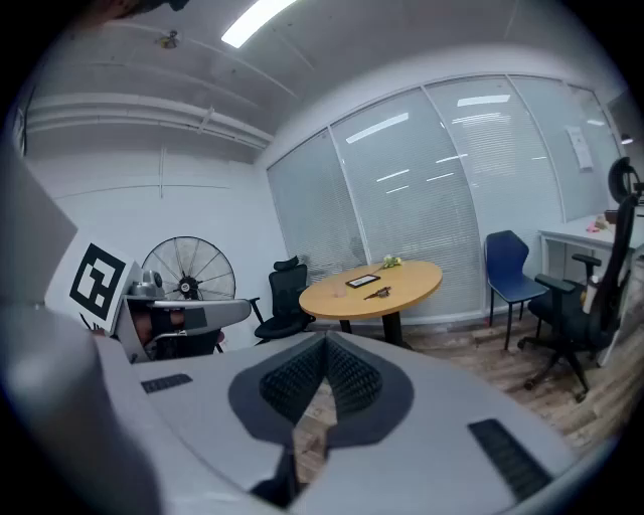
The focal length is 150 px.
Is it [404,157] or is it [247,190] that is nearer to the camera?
[404,157]

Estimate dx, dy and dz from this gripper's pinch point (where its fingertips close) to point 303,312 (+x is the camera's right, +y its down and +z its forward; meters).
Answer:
(-0.222, 0.516, 1.413)

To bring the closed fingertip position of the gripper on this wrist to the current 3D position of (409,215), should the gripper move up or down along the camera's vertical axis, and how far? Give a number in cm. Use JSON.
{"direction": "up", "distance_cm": 44.4}

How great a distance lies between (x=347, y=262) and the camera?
5.637 ft

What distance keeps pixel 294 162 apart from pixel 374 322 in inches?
87.31

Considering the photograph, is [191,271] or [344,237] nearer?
[191,271]

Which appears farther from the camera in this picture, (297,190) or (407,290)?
(297,190)

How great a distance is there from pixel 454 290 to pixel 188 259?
7.840ft

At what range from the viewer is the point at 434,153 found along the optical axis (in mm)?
1028

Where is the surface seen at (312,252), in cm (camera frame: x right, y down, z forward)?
(-16.5, -6.2, 193.1)

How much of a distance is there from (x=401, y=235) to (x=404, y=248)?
0.128 m

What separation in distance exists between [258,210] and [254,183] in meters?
0.457

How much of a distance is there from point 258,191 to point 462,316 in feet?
9.771

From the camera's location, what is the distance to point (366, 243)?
5.041ft

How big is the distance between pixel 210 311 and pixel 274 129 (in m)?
2.658

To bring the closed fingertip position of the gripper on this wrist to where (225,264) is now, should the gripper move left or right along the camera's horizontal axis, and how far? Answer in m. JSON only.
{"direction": "left", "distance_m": 0.847}

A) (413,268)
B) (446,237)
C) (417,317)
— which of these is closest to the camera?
(413,268)

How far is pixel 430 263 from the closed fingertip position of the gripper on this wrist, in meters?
1.175

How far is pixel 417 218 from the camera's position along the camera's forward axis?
1.248 metres

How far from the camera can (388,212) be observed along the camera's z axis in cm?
136.6

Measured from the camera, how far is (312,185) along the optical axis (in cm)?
172.7

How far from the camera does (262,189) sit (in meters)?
2.070

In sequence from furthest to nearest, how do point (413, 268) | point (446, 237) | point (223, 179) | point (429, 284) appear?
1. point (223, 179)
2. point (446, 237)
3. point (413, 268)
4. point (429, 284)

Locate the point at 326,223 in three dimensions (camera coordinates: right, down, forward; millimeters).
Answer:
(14, -398, 1747)

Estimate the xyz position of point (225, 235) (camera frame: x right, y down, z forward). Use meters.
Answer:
(-1.207, -0.267, 1.640)

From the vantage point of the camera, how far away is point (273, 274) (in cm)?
189.8

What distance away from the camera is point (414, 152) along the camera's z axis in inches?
43.84
